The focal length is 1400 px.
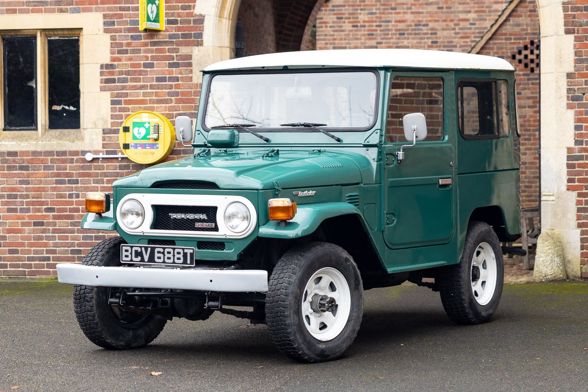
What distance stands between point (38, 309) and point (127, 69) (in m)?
3.97

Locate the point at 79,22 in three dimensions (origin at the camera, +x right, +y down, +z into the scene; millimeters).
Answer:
(-2476, -2001, 16162)

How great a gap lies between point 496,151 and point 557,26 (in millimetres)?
3805

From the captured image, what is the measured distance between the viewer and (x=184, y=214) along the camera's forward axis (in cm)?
890

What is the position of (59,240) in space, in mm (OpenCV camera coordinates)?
(-2723, 514, 16268)

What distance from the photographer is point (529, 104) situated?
2673 centimetres

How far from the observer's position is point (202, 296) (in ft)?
29.0

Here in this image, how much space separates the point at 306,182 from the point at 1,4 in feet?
27.9

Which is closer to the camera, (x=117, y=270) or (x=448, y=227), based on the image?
(x=117, y=270)

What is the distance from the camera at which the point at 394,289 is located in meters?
15.1

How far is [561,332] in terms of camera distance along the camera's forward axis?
10.7 metres

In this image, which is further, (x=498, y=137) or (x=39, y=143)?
(x=39, y=143)

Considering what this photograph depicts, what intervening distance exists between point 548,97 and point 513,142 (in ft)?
10.3

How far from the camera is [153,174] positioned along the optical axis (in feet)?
29.8

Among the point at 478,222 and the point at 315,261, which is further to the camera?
the point at 478,222

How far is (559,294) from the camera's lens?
13.8 m

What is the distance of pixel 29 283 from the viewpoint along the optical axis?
1588 cm

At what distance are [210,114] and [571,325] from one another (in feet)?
10.9

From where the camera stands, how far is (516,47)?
2605cm

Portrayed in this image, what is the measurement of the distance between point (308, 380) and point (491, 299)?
3801 millimetres

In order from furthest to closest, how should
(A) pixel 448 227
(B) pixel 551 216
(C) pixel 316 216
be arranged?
(B) pixel 551 216
(A) pixel 448 227
(C) pixel 316 216

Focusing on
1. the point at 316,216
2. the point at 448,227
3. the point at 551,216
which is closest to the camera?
the point at 316,216

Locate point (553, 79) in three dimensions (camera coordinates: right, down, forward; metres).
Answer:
(2.79, -1.25, 15.09)
